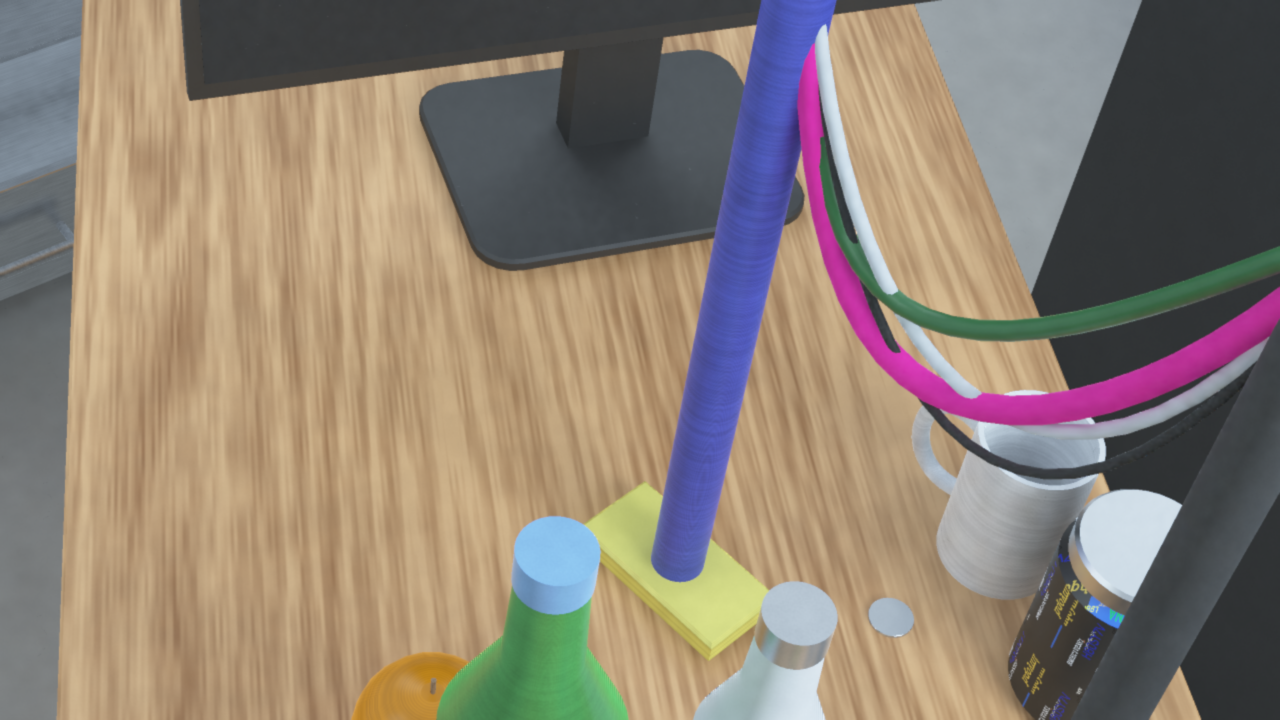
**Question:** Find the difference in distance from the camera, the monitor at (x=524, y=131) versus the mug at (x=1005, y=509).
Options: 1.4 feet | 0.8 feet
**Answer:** 0.8 feet

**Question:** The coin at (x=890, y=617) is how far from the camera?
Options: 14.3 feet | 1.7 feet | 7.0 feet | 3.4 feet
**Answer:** 3.4 feet

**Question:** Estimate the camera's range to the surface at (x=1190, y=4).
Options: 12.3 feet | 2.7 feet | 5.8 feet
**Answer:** 5.8 feet

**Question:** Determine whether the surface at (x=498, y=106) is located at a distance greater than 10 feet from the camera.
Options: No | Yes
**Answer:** No

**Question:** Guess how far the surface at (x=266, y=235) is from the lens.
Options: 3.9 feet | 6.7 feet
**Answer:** 3.9 feet

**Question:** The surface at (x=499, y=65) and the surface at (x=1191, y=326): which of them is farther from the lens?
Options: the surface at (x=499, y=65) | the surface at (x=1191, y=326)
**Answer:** the surface at (x=1191, y=326)

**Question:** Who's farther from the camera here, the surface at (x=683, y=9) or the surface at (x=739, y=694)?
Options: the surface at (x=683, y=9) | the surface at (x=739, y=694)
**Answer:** the surface at (x=683, y=9)

